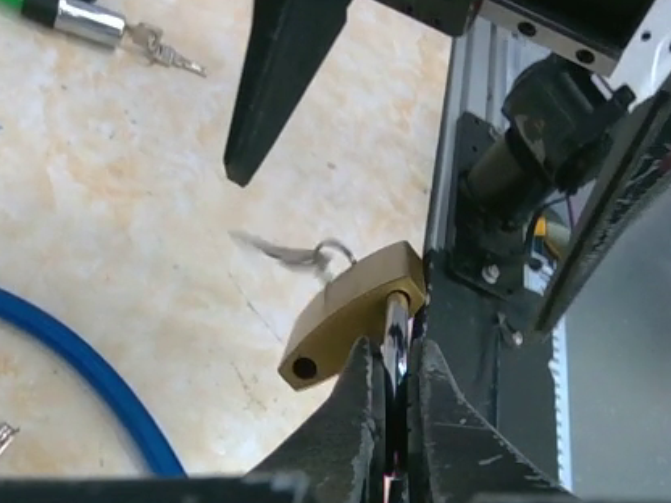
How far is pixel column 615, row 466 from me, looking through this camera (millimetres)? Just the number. 482
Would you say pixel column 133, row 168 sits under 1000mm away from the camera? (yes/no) Yes.
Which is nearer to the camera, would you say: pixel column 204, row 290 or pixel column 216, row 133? pixel column 204, row 290
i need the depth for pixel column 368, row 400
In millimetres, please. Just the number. 117
